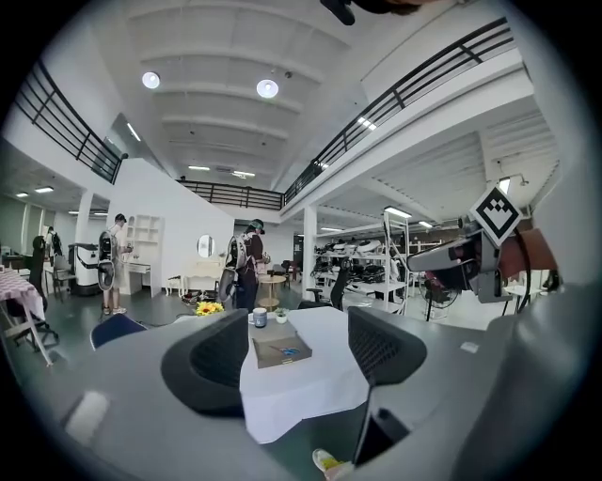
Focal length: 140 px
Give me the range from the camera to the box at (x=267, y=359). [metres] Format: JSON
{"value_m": 0.44}

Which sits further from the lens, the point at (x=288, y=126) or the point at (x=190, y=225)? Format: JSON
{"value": "point at (x=288, y=126)"}

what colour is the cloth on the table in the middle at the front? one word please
white

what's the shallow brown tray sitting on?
the shallow brown tray is on the table with the white cloth.

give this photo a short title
wide view of a busy indoor workspace

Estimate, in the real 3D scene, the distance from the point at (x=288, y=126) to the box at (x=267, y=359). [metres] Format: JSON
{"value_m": 6.98}

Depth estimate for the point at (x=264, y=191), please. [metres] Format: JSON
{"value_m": 5.60}

